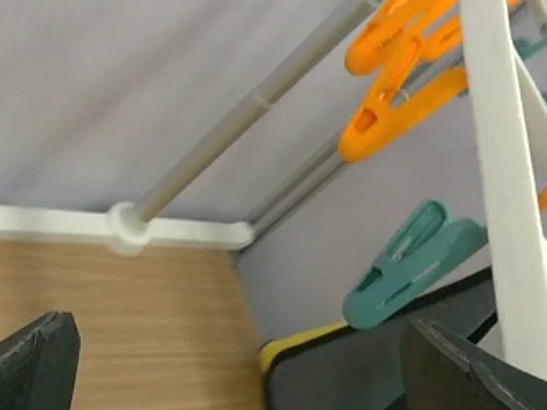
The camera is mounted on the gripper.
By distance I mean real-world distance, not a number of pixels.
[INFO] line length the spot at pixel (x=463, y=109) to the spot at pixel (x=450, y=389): 24.2 inches
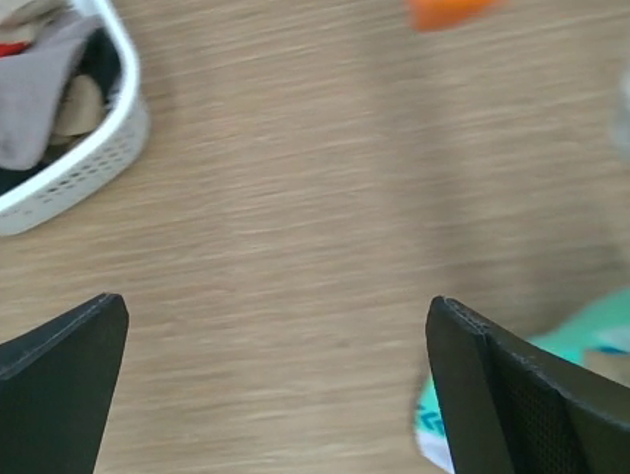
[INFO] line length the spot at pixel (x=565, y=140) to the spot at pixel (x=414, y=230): 5.6 inches
